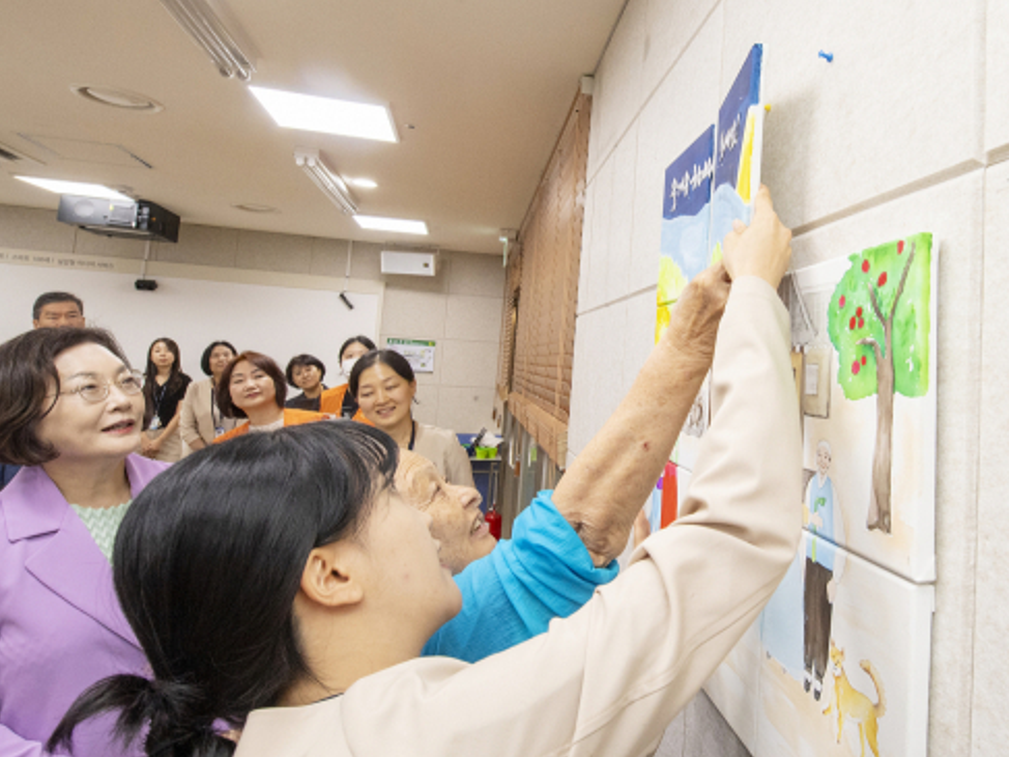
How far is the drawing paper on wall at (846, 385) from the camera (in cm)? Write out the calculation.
Endpoints: (918, 233), (915, 582)
Actual size ~ 36.2 cm
Apparent size = sqrt((918 - 915)**2 + (582 - 233)**2) = 349 px
Focal length ~ 610 px
Distance from the camera = focal length * actual size / apparent size = 610 * 36.2 / 349 = 63.3 cm
